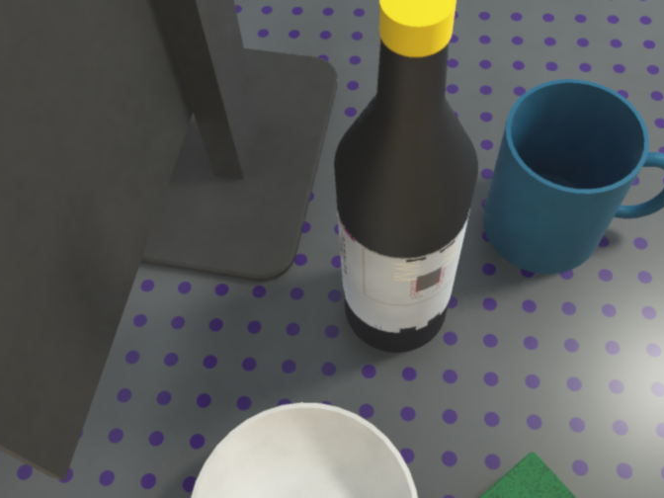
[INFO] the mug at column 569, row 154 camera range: 22.7 in
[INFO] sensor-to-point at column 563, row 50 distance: 26.4 in
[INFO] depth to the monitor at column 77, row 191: 15.3 in
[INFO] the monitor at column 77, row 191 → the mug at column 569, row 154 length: 14.4 in
